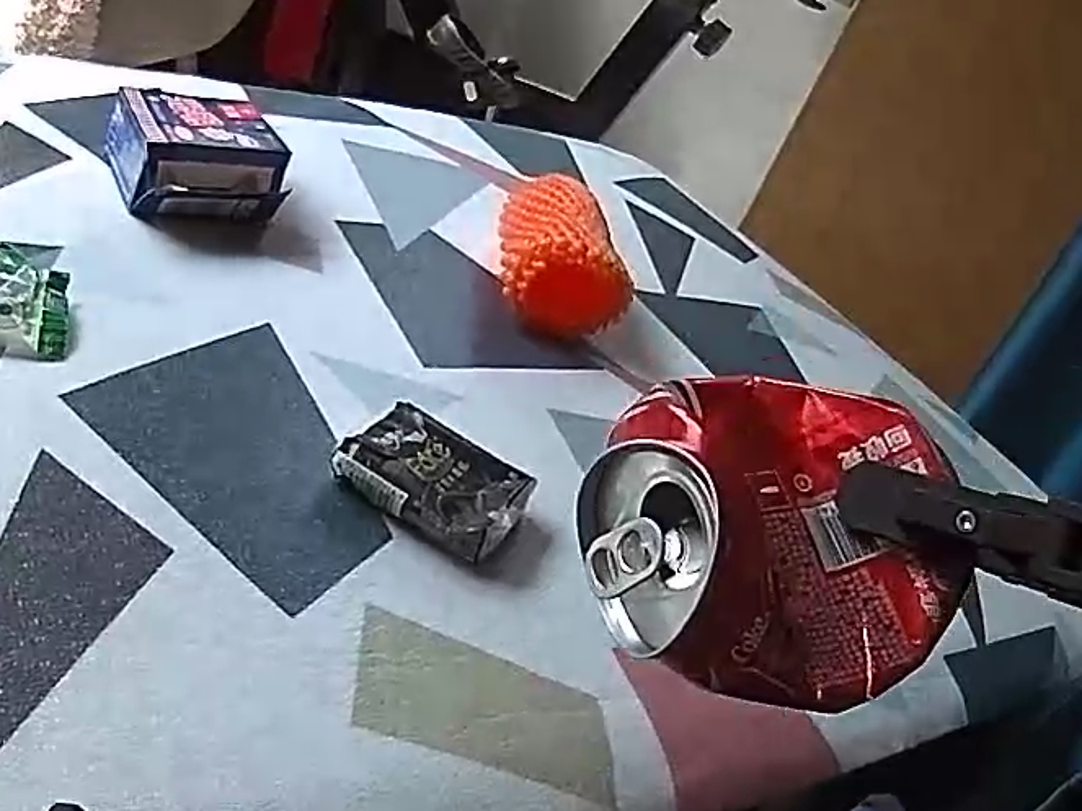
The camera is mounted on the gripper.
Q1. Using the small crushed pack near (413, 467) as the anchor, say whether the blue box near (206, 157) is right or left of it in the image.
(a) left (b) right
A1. a

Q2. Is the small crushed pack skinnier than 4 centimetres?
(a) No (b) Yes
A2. a

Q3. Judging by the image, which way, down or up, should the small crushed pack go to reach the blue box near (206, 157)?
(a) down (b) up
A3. b

